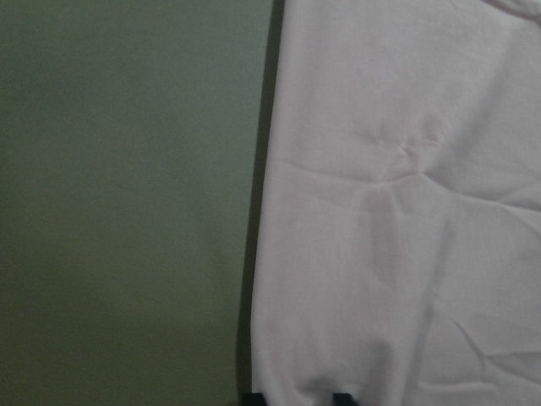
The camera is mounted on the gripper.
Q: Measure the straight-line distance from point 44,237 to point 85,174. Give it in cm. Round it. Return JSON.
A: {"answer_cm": 3}
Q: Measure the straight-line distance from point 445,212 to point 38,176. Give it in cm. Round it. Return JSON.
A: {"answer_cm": 18}
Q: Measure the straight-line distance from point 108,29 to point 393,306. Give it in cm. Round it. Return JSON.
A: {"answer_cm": 17}
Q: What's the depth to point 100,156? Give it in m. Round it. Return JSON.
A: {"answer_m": 0.16}
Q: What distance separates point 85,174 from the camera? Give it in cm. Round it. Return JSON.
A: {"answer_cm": 16}
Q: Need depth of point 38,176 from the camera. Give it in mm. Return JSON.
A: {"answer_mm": 151}
